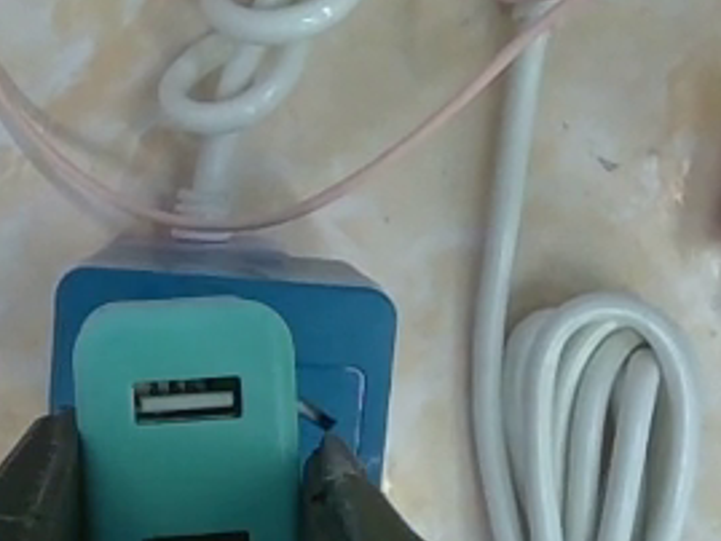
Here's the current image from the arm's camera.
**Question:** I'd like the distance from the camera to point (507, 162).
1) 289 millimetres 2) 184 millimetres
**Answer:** 1)

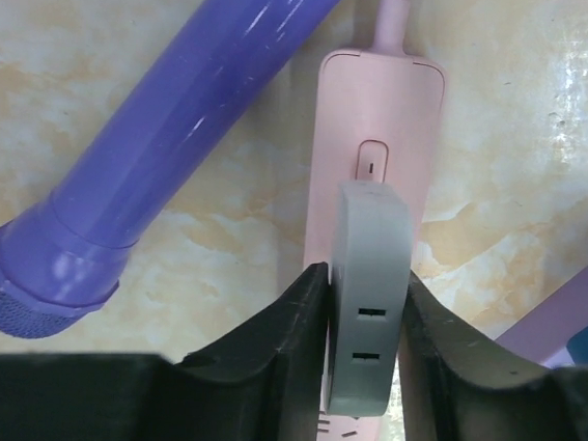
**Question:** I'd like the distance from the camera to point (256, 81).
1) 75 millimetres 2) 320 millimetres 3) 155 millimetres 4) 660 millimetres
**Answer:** 3)

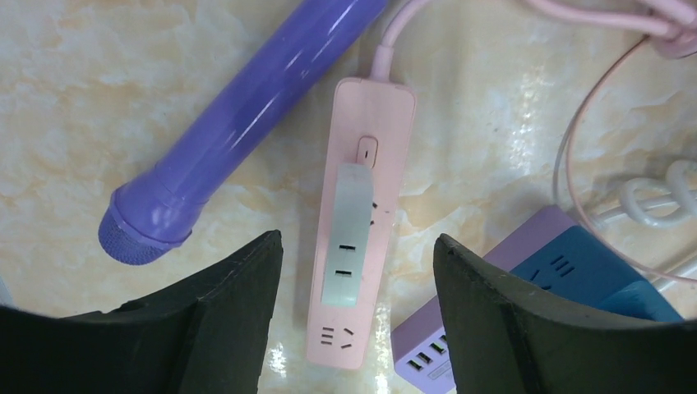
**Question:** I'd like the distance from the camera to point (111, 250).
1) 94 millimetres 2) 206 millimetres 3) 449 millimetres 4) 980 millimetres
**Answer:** 2)

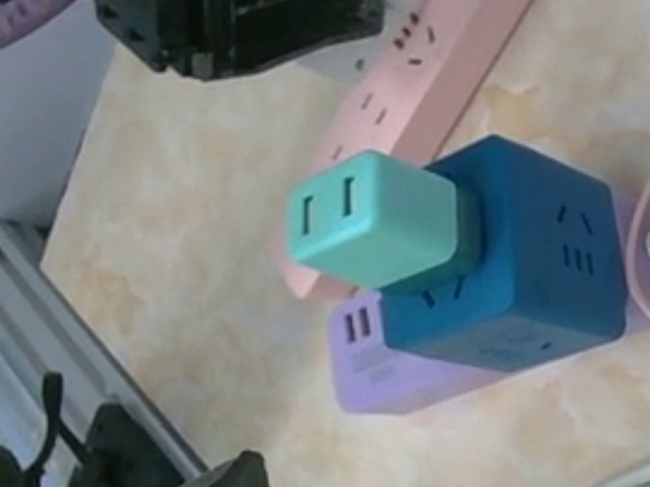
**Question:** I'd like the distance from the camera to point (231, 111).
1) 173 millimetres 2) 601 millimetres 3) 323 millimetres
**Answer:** 2)

